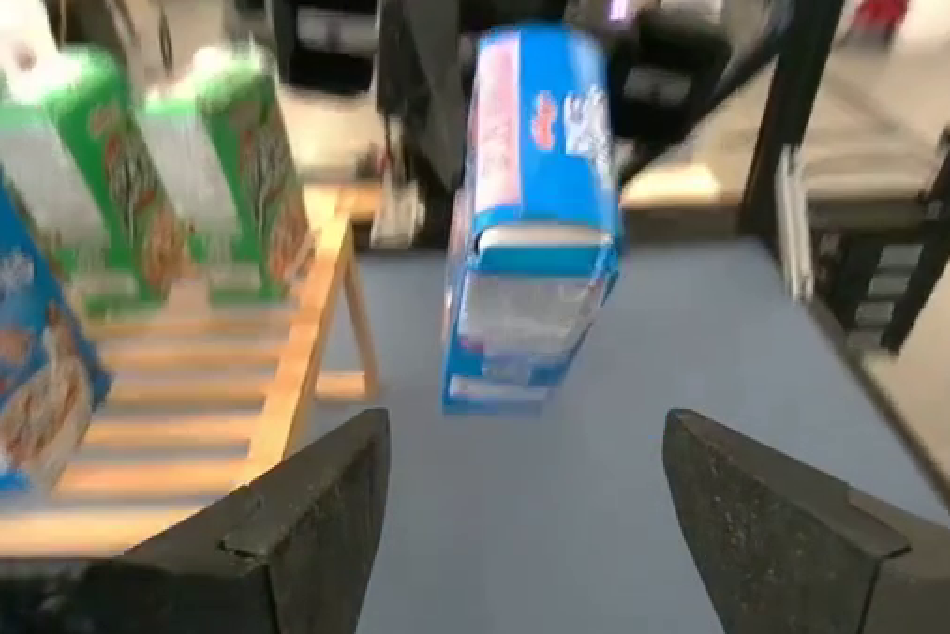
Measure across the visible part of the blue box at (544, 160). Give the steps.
True size ≈ 12.3 cm
Edges: (519, 409), (559, 26)
Apparent size = √((559 - 519)² + (409 - 26)²) = 385 px
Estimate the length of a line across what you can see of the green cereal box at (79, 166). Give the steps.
True size ≈ 13.5 cm
Edges: (39, 61), (133, 307)
Apparent size = √((133 - 39)² + (307 - 61)²) = 263 px
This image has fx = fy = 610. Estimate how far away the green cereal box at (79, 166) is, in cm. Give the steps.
Depth = focal length · true size / apparent size = 610 · 13.5 / 263 = 31.3 cm
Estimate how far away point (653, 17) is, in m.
0.240
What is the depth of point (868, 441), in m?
0.466
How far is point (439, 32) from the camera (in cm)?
22.6
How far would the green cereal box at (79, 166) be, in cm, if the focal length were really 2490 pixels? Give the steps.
Depth = focal length · true size / apparent size = 2490 · 13.5 / 263 = 127.8 cm
